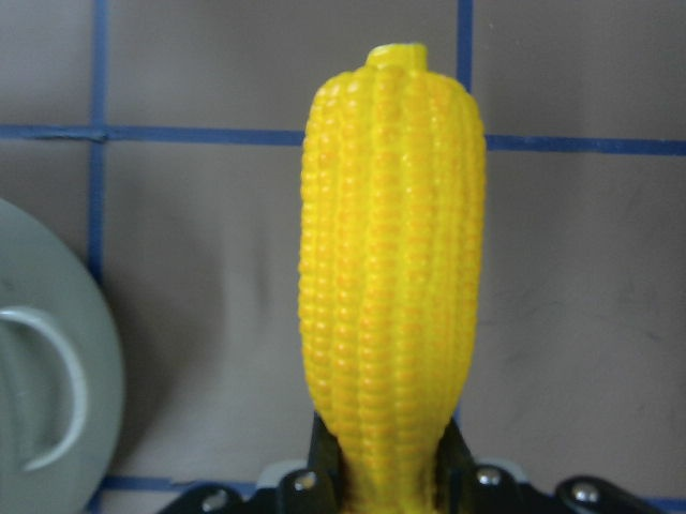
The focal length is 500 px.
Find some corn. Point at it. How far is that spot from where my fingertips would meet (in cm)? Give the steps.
Where the fingertips would meet: at (382, 437), depth ≈ 16.0 cm
Corn: at (393, 181), depth ≈ 12.4 cm
Forward = object depth - fingertip depth = 12.4 - 16.0 = -3.6 cm
Right of the fingertips ≈ 0.0 cm
Down from the fingertips ≈ -7.7 cm
Distance = √(forward² + right² + down²) = √((-3.6)² + 0.0² + (-7.7)²) = 8.5 cm
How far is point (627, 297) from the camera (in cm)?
32.2
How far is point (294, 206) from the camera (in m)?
0.328
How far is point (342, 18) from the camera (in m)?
0.324
